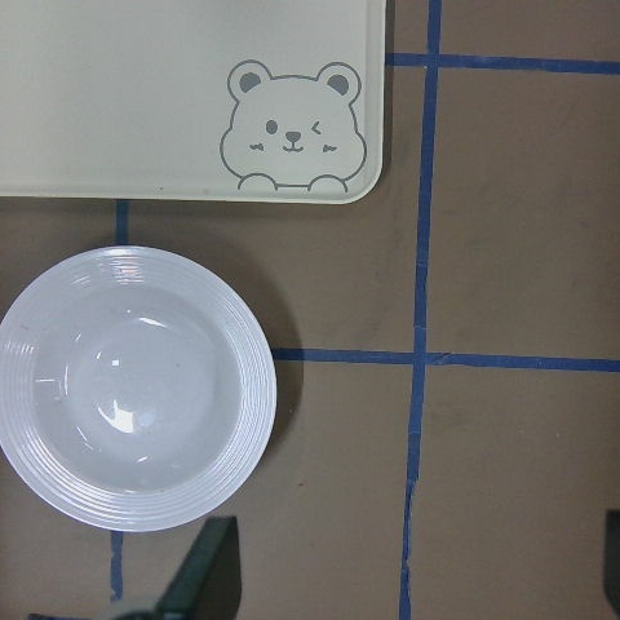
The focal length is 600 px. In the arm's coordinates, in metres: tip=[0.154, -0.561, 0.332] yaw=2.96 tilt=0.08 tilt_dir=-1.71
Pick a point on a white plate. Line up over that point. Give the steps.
White plate: pixel (133, 377)
Where the gripper would land: (391, 375)
Error right in the image: about -0.211 m
Error up in the image: about 0.004 m
Image right, in the arm's axes = (cos(yaw), sin(yaw)) = (cos(2.96), sin(2.96)) = (-0.984, 0.181)
Image up, in the arm's axes = (-sin(yaw), cos(yaw)) = (-0.181, -0.984)
Move = error right * image right + error up * image up = -0.211 * (-0.984, 0.181) + 0.004 * (-0.181, -0.984) = (0.207, -0.042) m
Goal = tip + move = (0.154, -0.561) + (0.207, -0.042) = (0.361, -0.603) m
Length of the move = sqrt(0.207^2 + (-0.042)^2) = 0.211 m
Lined up before moving (within 0.02 m)? 0.211 >= 0.02, so no
